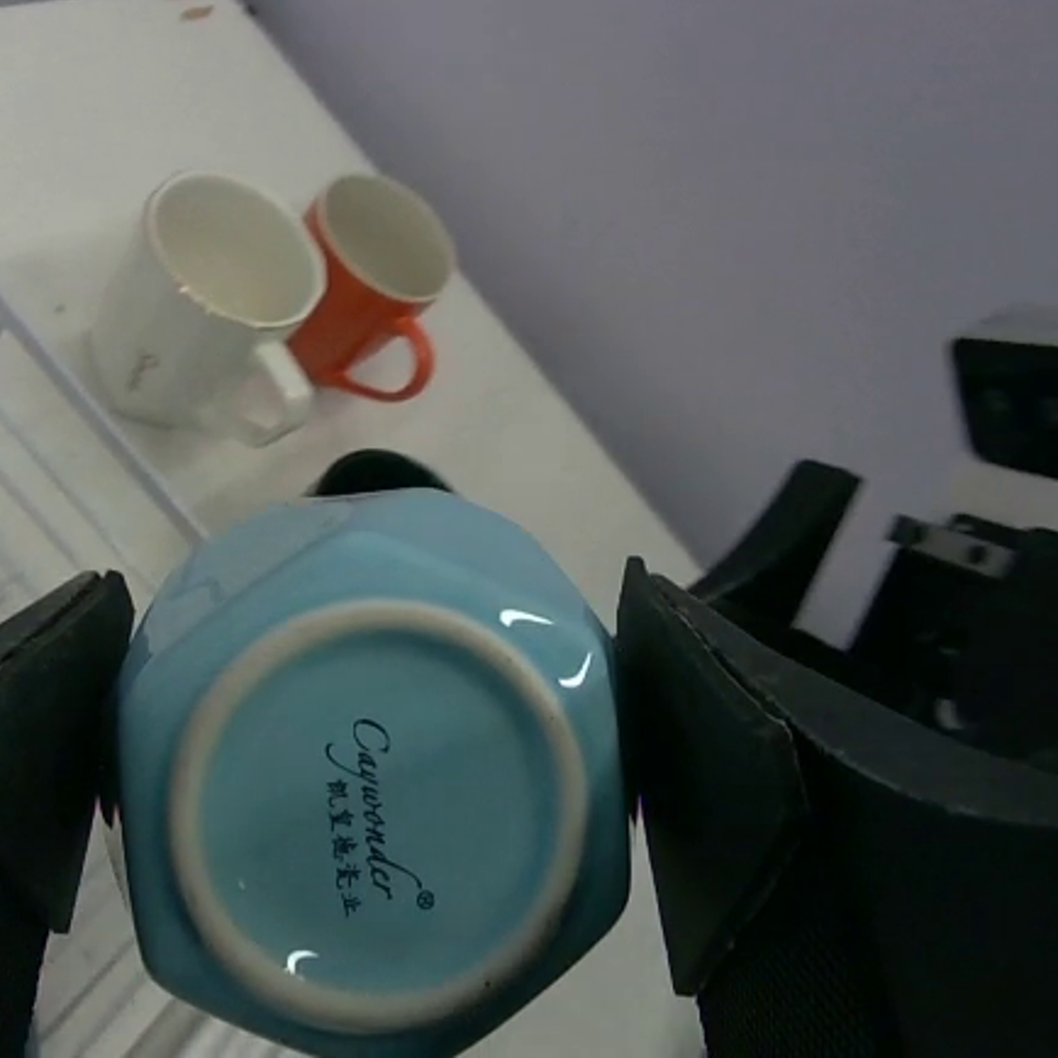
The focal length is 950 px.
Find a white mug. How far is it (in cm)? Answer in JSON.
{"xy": [218, 279], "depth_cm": 44.6}
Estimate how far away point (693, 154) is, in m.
0.608
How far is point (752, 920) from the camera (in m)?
0.084
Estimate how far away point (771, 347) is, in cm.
63.5
